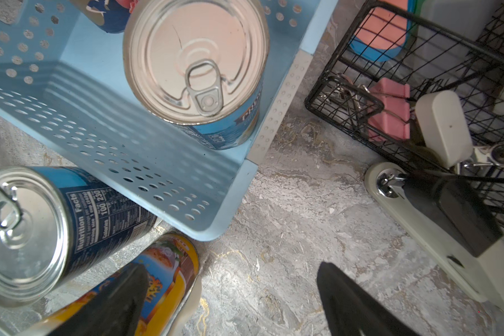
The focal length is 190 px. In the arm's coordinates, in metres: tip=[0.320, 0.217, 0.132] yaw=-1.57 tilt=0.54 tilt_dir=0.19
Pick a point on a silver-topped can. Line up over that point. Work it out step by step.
Silver-topped can: at (197, 46)
Going straight down, the gripper lands at: (248, 220)
Offset right in the picture ≈ -0.025 m
Offset up in the picture ≈ 0.117 m
Picture right, in the arm's axes = (cos(yaw), sin(yaw)) = (cos(-1.57), sin(-1.57)) = (0.001, -1.000)
Picture up, in the arm's axes = (-sin(yaw), cos(yaw)) = (1.000, 0.001)
Move = offset right × picture right + offset up × picture up = -0.025 × (0.001, -1.000) + 0.117 × (1.000, 0.001) = (0.117, 0.025) m
Target = tip + move = (0.320, 0.217) + (0.117, 0.025) = (0.437, 0.242) m
Length of the move = √(0.117² + 0.025²) = 0.120 m
Lined up before the move (within 0.02 m)? 0.120 ≥ 0.02, so no
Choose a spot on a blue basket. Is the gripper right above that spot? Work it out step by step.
Blue basket: at (77, 107)
Going straight down, the gripper lands at: (248, 220)
Offset right in the picture ≈ -0.216 m
Offset up in the picture ≈ 0.126 m
Picture right, in the arm's axes = (cos(yaw), sin(yaw)) = (cos(-1.57), sin(-1.57)) = (0.001, -1.000)
Picture up, in the arm's axes = (-sin(yaw), cos(yaw)) = (1.000, 0.001)
Move = offset right × picture right + offset up × picture up = -0.216 × (0.001, -1.000) + 0.126 × (1.000, 0.001) = (0.126, 0.216) m
Target = tip + move = (0.320, 0.217) + (0.126, 0.216) = (0.446, 0.433) m
Length of the move = √(0.126² + 0.216²) = 0.250 m
Lined up (within 0.02 m)? 0.250 ≥ 0.02, so no
